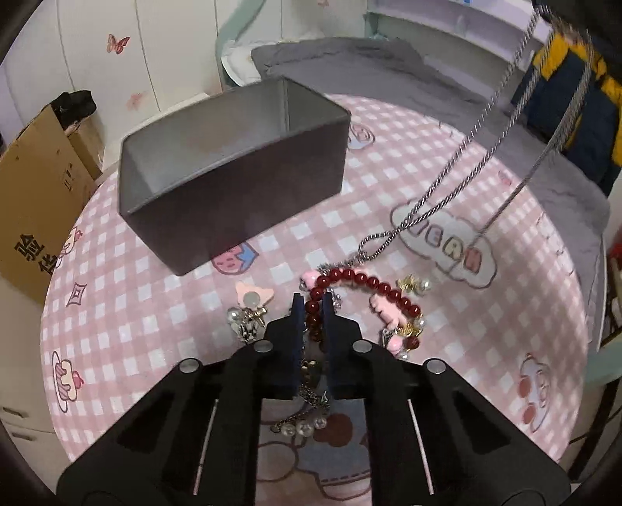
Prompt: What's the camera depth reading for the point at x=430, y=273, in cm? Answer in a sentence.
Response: The depth of the point at x=430, y=273 is 14.6 centimeters.

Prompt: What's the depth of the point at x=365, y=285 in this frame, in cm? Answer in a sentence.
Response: The point at x=365, y=285 sits 13.7 centimeters from the camera.

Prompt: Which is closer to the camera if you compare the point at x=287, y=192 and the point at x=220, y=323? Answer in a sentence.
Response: In the depth comparison of the point at x=287, y=192 and the point at x=220, y=323, the closer one is the point at x=220, y=323.

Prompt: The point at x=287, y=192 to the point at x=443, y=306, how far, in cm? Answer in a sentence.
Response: The actual distance between the point at x=287, y=192 and the point at x=443, y=306 is close to 12.3 centimeters.

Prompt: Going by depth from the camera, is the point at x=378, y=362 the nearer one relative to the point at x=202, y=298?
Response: Yes.

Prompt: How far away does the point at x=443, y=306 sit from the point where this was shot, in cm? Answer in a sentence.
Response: The point at x=443, y=306 has a depth from the camera of 13.3 centimeters.

